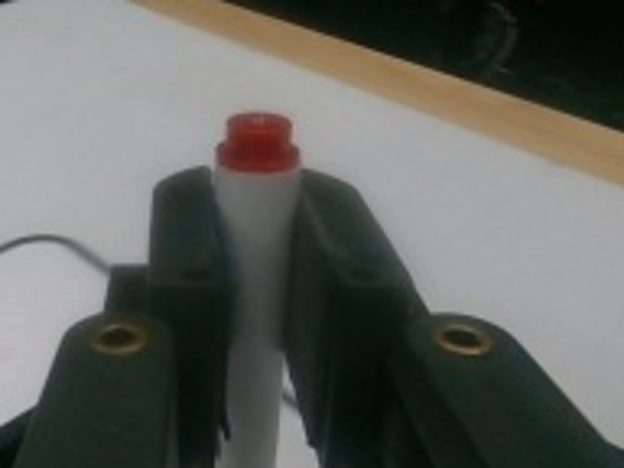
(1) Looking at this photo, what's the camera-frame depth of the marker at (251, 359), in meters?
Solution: Roughly 0.099 m.
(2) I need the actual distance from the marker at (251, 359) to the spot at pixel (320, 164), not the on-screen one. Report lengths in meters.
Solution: Roughly 0.240 m.
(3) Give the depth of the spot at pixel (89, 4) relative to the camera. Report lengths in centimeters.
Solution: Roughly 50.7 cm.
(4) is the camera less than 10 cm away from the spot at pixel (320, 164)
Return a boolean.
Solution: False
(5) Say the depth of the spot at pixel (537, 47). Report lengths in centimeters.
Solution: Roughly 182.4 cm.
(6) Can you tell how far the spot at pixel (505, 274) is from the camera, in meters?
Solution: Roughly 0.277 m.
